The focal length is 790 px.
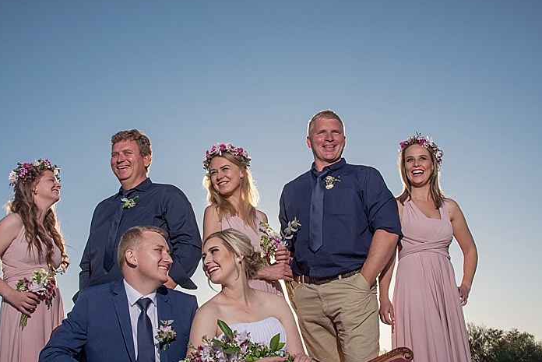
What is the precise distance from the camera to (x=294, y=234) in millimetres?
6468

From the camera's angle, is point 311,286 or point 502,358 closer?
point 311,286

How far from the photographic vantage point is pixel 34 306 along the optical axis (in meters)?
6.14

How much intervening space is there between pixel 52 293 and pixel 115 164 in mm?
1156

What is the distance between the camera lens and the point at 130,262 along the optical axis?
17.4 ft

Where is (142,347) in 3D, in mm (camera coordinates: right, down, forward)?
(-847, 1095, 5146)

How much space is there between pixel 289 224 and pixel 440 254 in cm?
134

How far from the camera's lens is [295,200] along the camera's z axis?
6555mm

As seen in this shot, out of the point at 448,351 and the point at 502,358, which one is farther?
the point at 502,358

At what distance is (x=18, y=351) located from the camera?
19.9ft

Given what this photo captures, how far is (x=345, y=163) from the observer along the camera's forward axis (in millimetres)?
6515

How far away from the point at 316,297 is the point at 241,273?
34.6 inches

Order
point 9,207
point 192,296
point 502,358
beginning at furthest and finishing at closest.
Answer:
point 502,358 > point 9,207 > point 192,296

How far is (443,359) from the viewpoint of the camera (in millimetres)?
6478

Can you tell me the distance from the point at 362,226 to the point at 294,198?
635 mm

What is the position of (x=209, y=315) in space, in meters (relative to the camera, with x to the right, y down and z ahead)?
(-0.42, 0.91, 5.32)

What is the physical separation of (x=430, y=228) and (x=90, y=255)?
112 inches

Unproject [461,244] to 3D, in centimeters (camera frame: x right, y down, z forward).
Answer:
(169, 57, 709)

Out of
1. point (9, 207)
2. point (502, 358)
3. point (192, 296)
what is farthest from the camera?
point (502, 358)

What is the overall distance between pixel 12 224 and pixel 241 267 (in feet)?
6.70

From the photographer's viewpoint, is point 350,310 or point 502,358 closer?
point 350,310

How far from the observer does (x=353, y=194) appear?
6.32 m

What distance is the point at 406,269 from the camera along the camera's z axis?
6680mm
